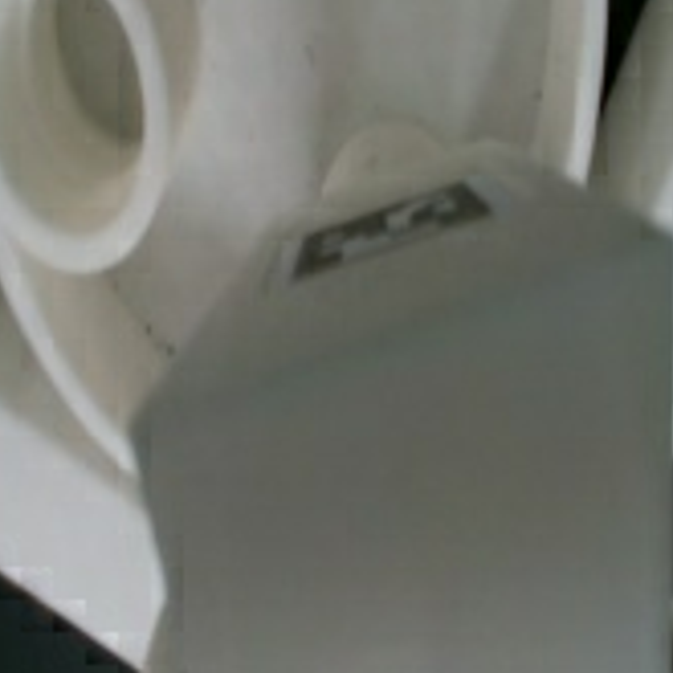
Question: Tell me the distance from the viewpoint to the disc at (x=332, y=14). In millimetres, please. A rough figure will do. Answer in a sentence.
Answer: In camera coordinates, the disc at (x=332, y=14) has a depth of 117 mm.

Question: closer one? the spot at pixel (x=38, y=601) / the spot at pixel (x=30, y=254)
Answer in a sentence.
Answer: Between the spot at pixel (x=38, y=601) and the spot at pixel (x=30, y=254), the one that comes first in depth is the spot at pixel (x=30, y=254).

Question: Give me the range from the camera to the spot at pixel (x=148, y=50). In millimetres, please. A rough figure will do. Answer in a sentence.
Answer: The range from the camera to the spot at pixel (x=148, y=50) is 102 mm.

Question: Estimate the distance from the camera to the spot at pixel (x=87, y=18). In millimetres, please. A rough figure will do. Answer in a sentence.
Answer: The z-distance from the camera to the spot at pixel (x=87, y=18) is 119 mm.

